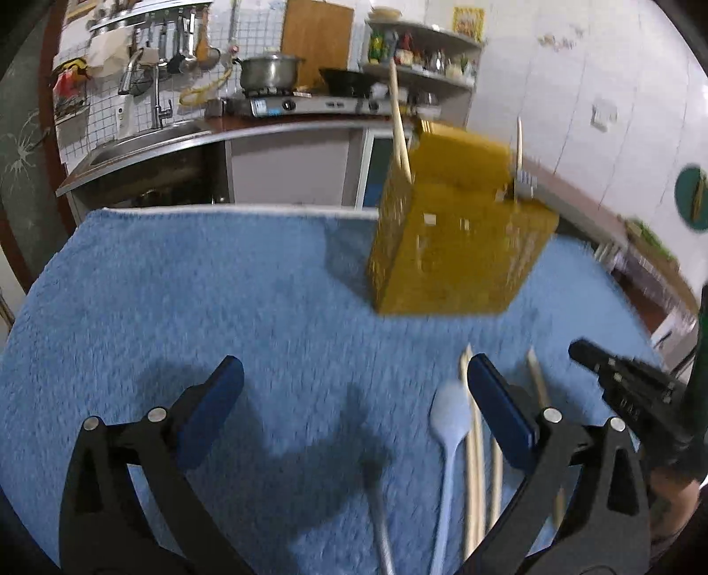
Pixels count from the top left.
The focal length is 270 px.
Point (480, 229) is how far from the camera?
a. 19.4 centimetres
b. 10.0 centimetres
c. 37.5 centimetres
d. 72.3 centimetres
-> a
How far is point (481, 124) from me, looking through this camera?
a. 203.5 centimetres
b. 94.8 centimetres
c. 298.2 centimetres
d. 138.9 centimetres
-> d
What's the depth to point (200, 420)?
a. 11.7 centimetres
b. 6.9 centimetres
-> b
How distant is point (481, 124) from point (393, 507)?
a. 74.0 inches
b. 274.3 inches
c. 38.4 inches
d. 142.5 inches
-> a
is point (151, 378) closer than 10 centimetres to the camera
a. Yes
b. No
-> b
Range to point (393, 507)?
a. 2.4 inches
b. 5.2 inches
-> b
